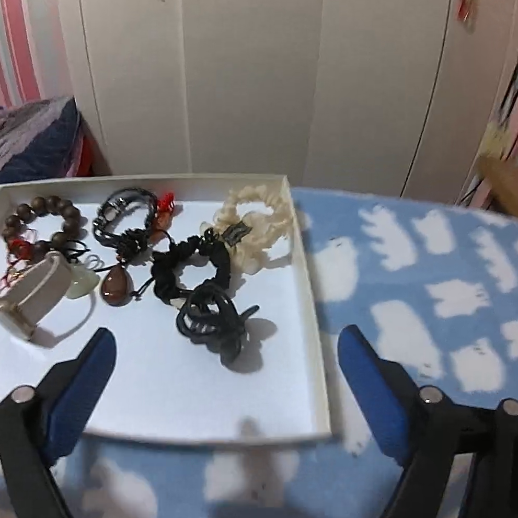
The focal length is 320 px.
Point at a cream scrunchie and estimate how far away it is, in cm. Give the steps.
Position in the image: (249, 256)
Endpoints: (224, 202), (273, 244)
Apparent size = sqrt((273 - 224)^2 + (244 - 202)^2) = 65 px
Actual size: about 5.7 cm
Depth = focal length * actual size / apparent size = 320 * 5.7 / 65 = 28.1 cm
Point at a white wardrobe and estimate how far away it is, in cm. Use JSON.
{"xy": [324, 60], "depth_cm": 81.7}
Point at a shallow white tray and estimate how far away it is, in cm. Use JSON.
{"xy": [170, 390], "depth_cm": 20.1}
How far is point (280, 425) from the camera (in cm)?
18.3
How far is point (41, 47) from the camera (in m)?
1.285
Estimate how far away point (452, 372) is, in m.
0.192
